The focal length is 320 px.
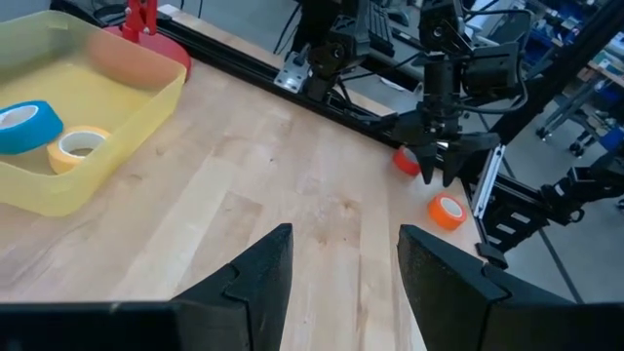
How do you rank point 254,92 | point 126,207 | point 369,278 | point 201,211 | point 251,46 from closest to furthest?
point 126,207, point 201,211, point 369,278, point 254,92, point 251,46

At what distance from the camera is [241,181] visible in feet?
1.385

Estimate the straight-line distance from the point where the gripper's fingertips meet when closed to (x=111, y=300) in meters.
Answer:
0.259

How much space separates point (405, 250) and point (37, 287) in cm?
30.3

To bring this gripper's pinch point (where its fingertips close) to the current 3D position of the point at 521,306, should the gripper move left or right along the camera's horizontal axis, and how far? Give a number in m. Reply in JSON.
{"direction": "right", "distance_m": 0.026}

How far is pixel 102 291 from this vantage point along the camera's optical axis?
26.9cm

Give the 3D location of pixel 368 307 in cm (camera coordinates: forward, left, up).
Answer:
(36.3, -6.2, -14.8)

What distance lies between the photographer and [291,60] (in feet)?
2.275

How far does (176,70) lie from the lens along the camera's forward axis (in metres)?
0.440

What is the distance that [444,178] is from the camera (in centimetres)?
53.4

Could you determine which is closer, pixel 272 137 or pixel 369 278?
pixel 369 278

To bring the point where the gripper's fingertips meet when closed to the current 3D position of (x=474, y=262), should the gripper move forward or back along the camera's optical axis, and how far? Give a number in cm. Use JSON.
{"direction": "back", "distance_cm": 3.5}

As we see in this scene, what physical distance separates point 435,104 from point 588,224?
11.152 ft

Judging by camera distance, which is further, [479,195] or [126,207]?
[479,195]

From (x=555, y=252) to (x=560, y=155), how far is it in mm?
1969

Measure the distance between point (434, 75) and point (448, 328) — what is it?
19.20 inches

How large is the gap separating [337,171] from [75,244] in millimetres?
357

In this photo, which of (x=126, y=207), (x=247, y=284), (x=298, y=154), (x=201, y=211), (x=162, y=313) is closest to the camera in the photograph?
(x=162, y=313)

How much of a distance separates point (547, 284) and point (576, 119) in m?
2.865

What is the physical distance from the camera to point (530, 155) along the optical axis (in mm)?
3339

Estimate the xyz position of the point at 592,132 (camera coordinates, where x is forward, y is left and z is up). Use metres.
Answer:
(3.608, -3.208, 0.540)

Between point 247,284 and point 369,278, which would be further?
point 369,278

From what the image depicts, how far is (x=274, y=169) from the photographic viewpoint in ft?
1.527

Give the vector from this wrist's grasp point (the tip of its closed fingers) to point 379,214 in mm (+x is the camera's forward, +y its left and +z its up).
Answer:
(381, -91, -35)

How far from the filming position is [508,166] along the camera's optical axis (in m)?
2.939

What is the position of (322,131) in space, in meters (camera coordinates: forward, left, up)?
(0.593, -0.014, 0.089)

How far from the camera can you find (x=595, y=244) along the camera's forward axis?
2.657 m
